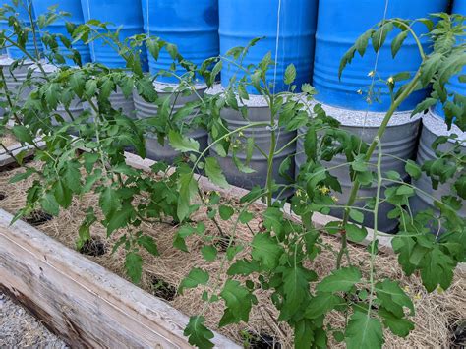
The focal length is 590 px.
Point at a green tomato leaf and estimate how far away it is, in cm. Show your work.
Pixel: (340, 280)
Opposite edges: (317, 289), (360, 272)
Apparent size = √((360 - 317)² + (289 - 272)²) = 46 px
Real size ≈ 12.8 cm
Distance = focal length · real size / apparent size = 590 · 12.8 / 46 = 164.2 cm
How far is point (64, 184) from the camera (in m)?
2.12
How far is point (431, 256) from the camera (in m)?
1.73
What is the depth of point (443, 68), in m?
1.56
